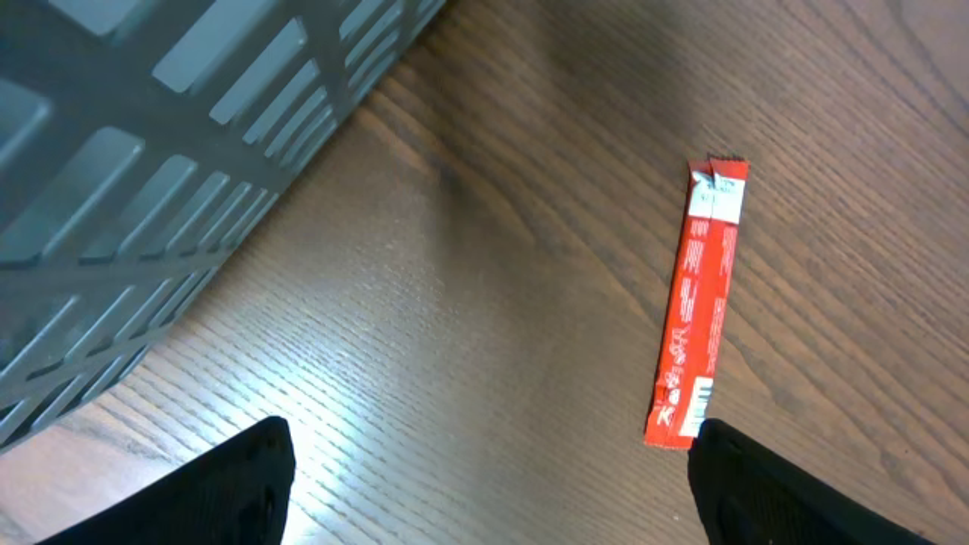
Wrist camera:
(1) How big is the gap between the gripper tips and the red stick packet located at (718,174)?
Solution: Distance is 22.6 centimeters.
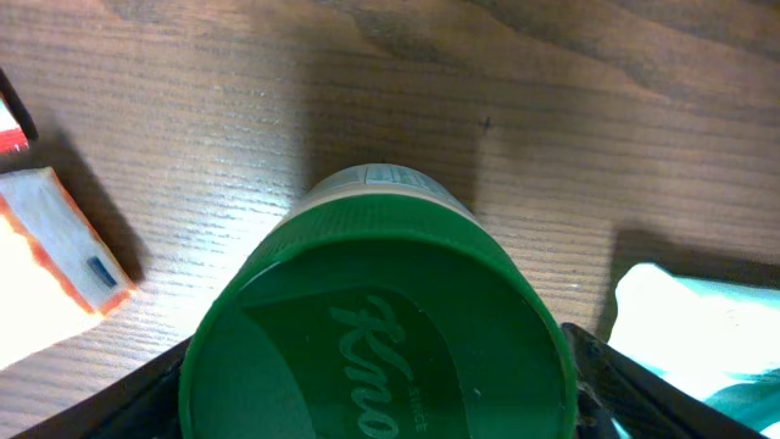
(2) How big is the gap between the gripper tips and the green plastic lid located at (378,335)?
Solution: Distance is 3.5 centimeters.
